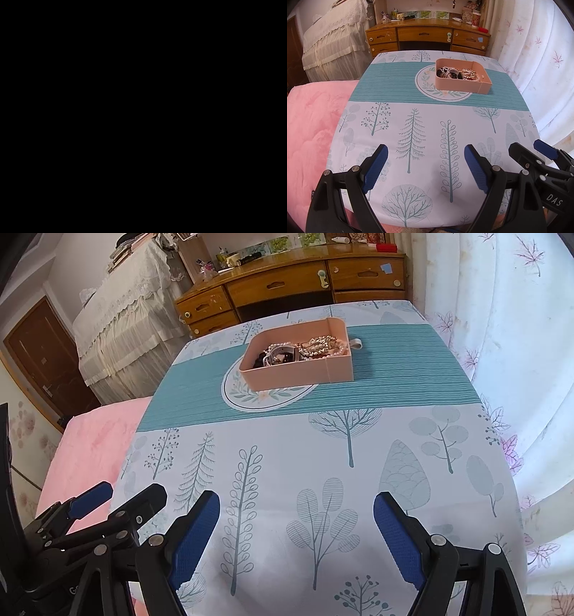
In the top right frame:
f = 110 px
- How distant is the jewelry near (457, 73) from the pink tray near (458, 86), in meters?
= 0.075
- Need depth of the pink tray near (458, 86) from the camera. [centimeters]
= 32.7
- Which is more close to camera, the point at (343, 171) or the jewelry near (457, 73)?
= point at (343, 171)
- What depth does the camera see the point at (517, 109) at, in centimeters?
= 31.7
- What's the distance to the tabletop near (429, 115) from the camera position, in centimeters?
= 29.1
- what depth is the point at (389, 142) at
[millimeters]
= 247
